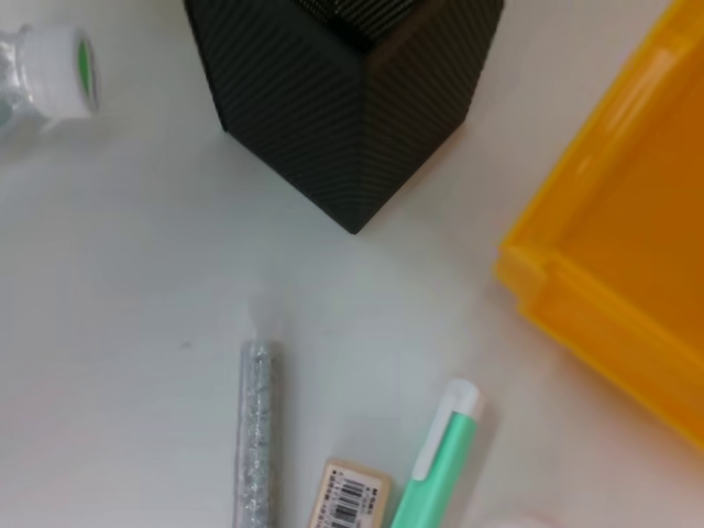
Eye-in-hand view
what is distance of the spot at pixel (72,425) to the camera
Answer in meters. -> 0.224 meters or so.
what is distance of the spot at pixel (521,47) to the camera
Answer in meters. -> 0.288 meters or so.
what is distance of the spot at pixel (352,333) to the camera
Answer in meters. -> 0.240 meters or so.
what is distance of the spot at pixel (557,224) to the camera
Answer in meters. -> 0.181 meters or so.
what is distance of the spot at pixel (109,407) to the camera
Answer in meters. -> 0.227 meters or so.
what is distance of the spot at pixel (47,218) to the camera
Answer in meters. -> 0.251 meters or so.
